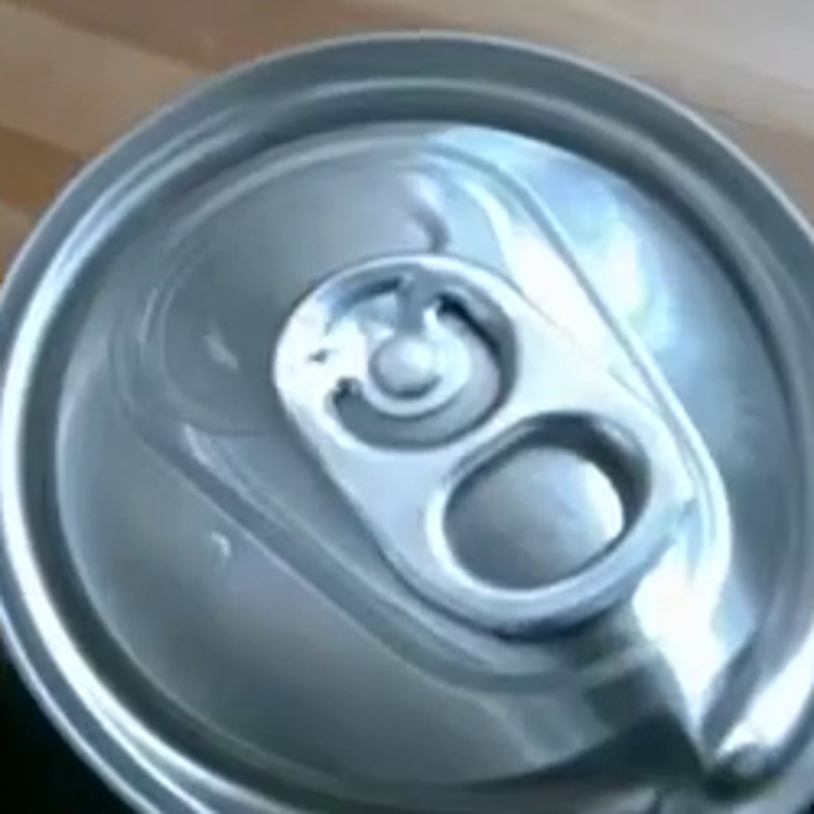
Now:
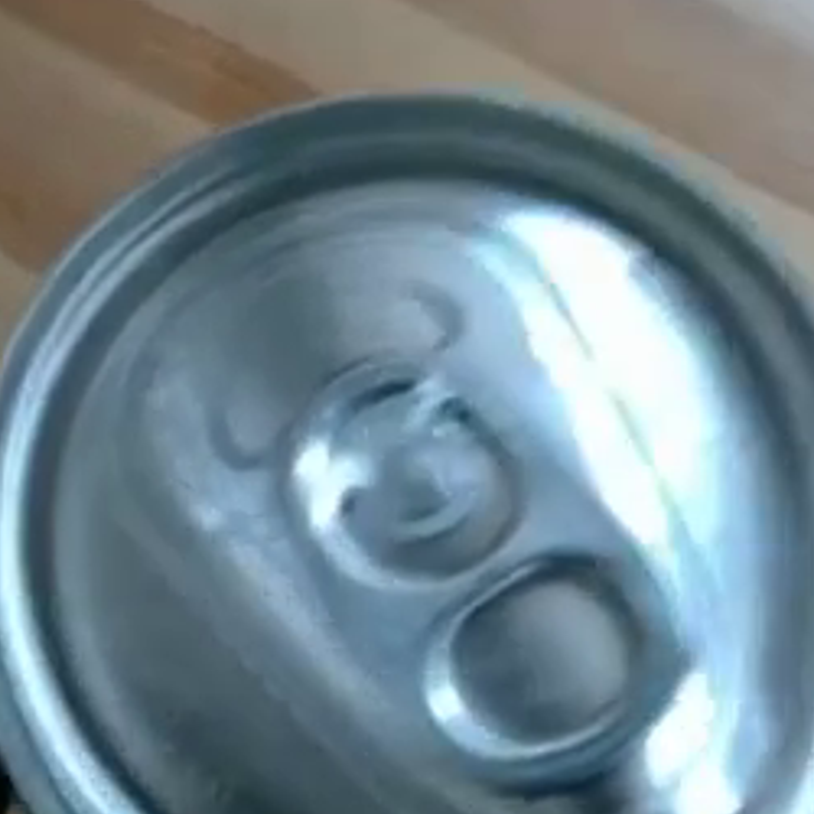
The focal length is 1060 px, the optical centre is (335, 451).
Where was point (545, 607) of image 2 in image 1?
moved
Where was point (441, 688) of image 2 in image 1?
moved
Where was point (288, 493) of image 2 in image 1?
moved
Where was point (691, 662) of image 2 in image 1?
moved
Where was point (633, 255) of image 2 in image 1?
moved
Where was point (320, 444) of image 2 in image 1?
moved
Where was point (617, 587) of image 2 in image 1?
moved
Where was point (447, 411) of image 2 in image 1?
moved
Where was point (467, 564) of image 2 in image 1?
moved
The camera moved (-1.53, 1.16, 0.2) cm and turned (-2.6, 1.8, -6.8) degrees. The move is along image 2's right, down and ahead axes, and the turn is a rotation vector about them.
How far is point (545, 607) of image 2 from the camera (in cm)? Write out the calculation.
Same point in image 1: it moved, so can't triangulate
Depth ≈ 8.2 cm
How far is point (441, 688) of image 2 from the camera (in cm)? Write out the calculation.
Same point in image 1: it moved, so can't triangulate
Depth ≈ 8.0 cm
